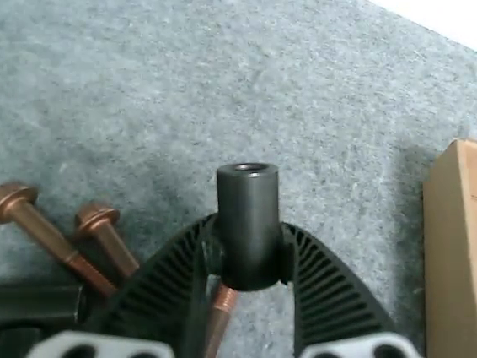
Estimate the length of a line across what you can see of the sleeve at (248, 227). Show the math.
True size ≈ 2.0 cm
Endpoints: (216, 227), (281, 227)
Apparent size = 281 - 216 = 65 px
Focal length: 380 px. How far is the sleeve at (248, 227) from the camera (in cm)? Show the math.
Depth = focal length × true size / apparent size = 380 × 2.0 / 65 = 11.7 cm
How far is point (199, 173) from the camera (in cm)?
20.8
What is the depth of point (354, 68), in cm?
31.0
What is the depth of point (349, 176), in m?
0.235
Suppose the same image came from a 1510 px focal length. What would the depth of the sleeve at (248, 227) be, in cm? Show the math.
Depth = focal length × true size / apparent size = 1510 × 2.0 / 65 = 46.5 cm
